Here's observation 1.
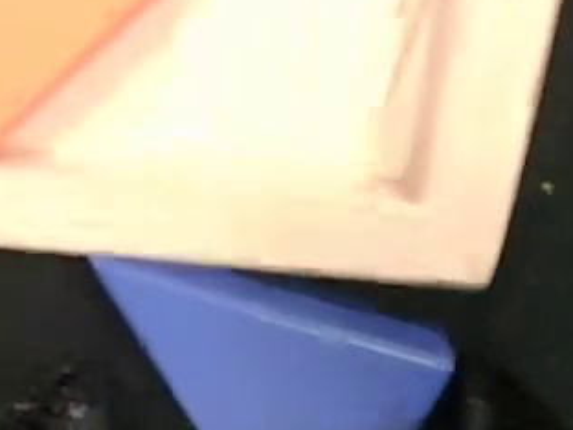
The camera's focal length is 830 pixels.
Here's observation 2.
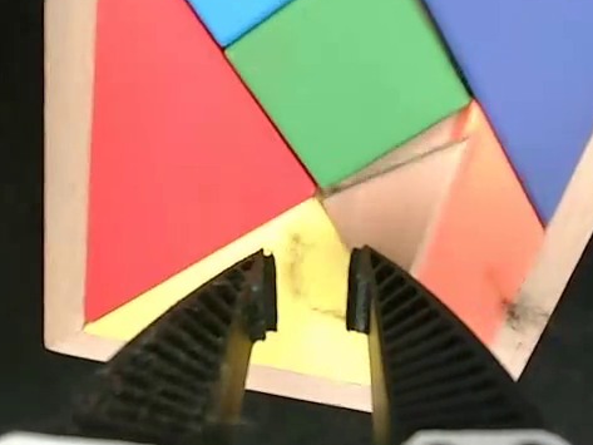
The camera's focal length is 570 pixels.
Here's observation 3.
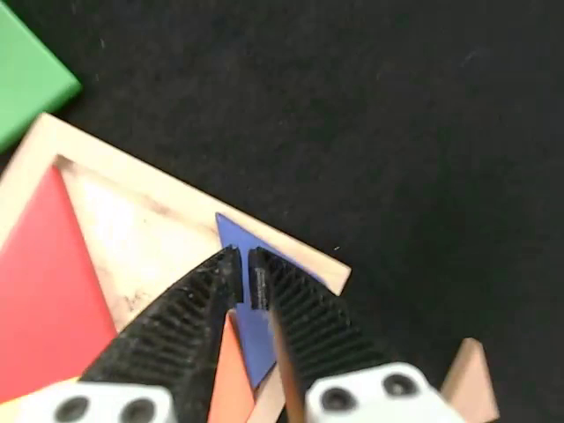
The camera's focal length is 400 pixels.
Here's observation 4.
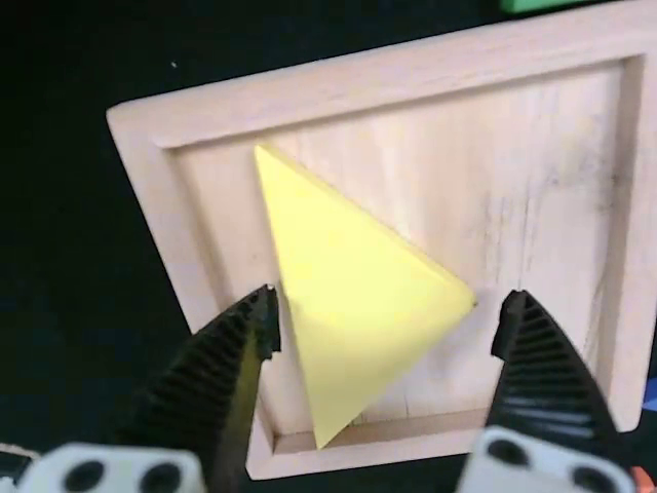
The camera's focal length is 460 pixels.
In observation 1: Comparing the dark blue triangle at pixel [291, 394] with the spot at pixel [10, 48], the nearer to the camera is the spot at pixel [10, 48].
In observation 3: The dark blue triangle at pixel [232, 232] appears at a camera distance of 14.7 cm.
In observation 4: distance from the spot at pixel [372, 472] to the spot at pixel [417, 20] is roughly 16.0 cm
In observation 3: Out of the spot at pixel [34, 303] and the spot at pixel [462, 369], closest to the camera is the spot at pixel [34, 303].
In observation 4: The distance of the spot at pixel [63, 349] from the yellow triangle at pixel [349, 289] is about 9.6 cm.
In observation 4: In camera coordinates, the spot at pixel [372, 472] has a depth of 18.2 cm.
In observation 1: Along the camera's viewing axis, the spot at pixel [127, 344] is 11.7 cm out.
